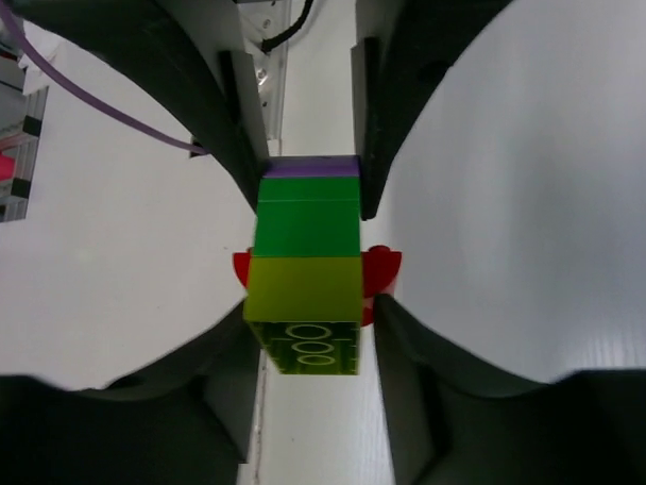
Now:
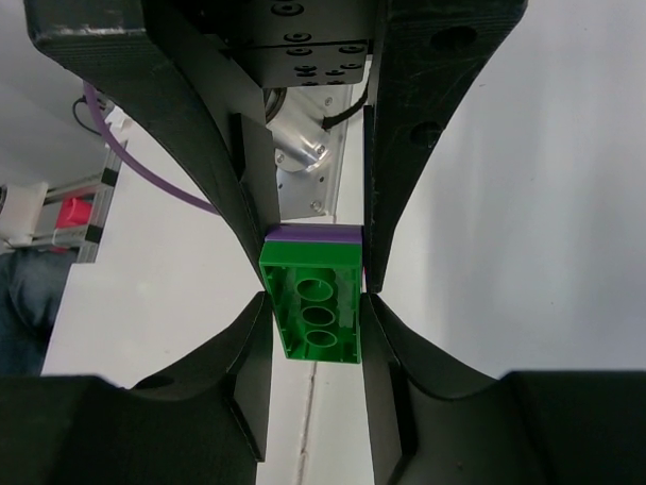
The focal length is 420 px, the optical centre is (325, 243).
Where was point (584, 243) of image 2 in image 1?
[517, 139]
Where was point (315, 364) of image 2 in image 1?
hidden
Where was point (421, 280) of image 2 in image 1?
hidden
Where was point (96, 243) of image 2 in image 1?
[24, 198]
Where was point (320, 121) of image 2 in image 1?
[259, 44]
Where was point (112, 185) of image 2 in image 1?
[36, 135]
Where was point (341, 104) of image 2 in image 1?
[280, 25]
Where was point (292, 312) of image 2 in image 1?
moved
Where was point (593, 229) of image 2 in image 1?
[524, 125]
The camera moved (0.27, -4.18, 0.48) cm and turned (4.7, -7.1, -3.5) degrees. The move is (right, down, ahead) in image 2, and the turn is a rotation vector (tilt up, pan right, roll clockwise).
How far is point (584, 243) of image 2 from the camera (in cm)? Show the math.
Match in image 1: (517, 139)
Lens distortion: small
With the camera's turn undone = (517, 139) rotated by (-4.7, 7.1, 3.5) degrees = (586, 183)
Parallax in y = 183 - 243 = -60 px
Pixels from centre = 183 - 243 = -60 px
Depth = (focal length · move down - pixels from centre · move ahead) / parallax = (420 · (-4.18) - (-60) · 0.48) / (-60) = (-1755.6 - (-28.8)) / (-60) = -1726.8 / (-60) = 28.8 cm
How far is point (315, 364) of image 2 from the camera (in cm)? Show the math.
Match in image 1: hidden, so can't triangulate
Depth by eye ≈ 39.2 cm
